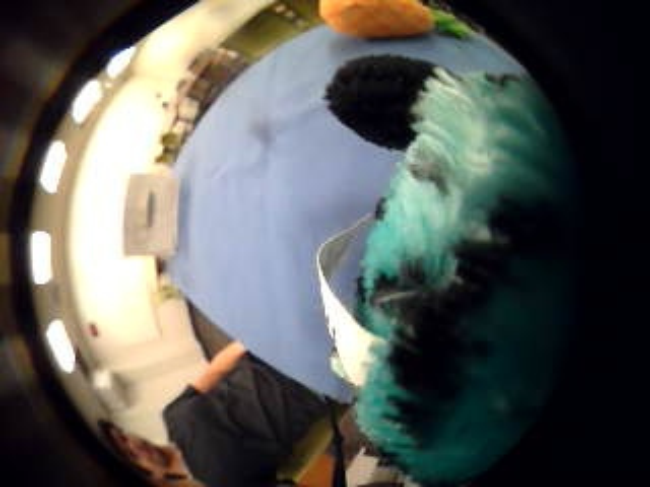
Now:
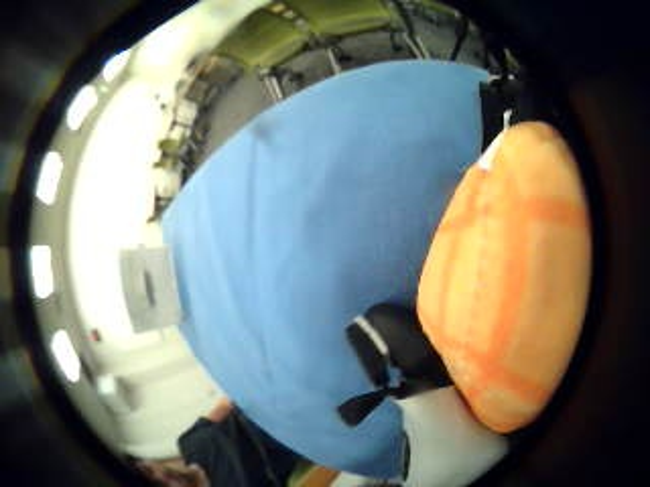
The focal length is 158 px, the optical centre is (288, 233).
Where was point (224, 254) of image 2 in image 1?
[240, 109]
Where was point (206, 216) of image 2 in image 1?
[225, 105]
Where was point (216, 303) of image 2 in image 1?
[222, 159]
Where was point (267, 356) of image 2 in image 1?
[270, 147]
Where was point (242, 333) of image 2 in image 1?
[246, 153]
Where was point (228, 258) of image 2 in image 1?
[243, 107]
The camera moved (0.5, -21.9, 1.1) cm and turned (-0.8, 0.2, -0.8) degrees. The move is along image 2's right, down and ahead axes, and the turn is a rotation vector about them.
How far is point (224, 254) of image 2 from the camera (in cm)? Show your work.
Match in image 1: (240, 109)
Lens distortion: too large to triangulate
Depth: about 17.9 cm
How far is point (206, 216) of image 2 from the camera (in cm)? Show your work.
Match in image 1: (225, 105)
Lens distortion: too large to triangulate
Depth: about 21.3 cm
